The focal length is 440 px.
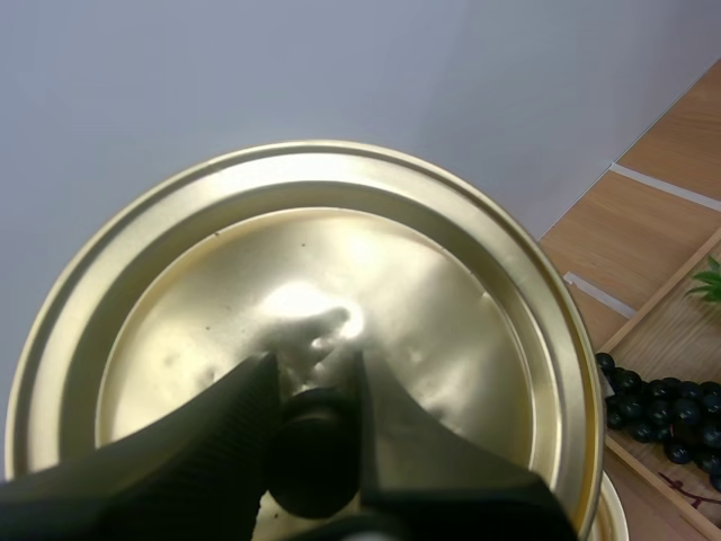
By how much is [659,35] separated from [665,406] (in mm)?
403

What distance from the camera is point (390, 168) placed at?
14.6 centimetres

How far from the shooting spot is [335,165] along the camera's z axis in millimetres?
145

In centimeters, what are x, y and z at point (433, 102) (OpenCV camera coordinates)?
(5.2, -13.4, 35.0)

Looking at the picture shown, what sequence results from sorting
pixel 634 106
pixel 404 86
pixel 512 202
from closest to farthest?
pixel 404 86, pixel 512 202, pixel 634 106

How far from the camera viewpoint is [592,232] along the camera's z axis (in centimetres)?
53.9

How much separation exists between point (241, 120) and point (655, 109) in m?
0.558

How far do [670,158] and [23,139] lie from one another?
64.6 centimetres

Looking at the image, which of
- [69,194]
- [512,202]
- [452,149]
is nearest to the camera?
[69,194]

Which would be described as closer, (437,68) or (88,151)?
(88,151)

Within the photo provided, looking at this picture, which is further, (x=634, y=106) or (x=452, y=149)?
(x=634, y=106)

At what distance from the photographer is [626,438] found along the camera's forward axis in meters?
0.405

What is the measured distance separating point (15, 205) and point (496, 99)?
36.0 centimetres

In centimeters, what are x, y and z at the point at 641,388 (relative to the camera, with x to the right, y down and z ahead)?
(24.9, 10.9, 39.5)

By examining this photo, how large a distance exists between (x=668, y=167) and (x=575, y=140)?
0.145 metres

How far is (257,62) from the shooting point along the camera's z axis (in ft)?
0.844

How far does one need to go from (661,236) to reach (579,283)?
0.347 feet

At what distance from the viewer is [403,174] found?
0.146 m

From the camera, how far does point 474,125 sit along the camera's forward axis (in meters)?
0.392

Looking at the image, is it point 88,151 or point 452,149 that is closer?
point 88,151

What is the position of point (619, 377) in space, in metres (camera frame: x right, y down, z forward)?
(0.234, 0.101, 0.406)

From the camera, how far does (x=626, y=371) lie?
0.406 meters

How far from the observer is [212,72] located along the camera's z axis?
0.805ft
